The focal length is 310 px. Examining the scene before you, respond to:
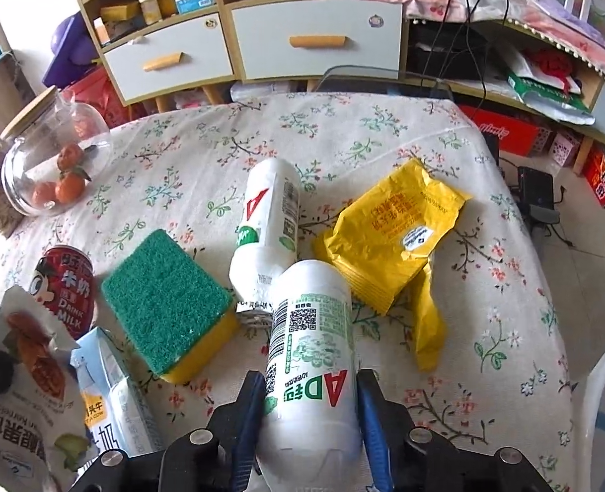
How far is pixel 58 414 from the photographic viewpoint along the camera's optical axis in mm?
84

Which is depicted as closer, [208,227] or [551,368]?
[551,368]

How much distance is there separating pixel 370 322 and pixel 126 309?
14.5cm

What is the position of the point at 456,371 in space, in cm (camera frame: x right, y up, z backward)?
(8.6, -6.7, -14.4)

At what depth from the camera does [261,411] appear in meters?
0.093

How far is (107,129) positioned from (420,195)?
0.348m

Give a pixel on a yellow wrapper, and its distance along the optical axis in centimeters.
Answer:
[391,230], 19.2 centimeters

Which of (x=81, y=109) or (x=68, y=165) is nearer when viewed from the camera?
(x=81, y=109)

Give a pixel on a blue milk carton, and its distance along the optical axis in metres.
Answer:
(115, 399), 0.126 metres

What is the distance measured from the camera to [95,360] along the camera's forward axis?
0.449 feet

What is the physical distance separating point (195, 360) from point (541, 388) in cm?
20.6

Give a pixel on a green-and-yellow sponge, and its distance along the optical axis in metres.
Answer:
(170, 305), 0.156 metres

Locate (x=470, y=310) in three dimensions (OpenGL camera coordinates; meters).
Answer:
(0.103, -0.036, -0.164)

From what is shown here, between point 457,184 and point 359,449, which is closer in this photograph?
point 359,449

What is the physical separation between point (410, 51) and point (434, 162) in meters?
0.532

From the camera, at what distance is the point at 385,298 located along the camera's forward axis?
0.152 m

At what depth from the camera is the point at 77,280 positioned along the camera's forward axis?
7.08 inches

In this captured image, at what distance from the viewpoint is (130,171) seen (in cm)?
28.9

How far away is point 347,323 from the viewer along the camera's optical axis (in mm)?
124

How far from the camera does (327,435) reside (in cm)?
7.9
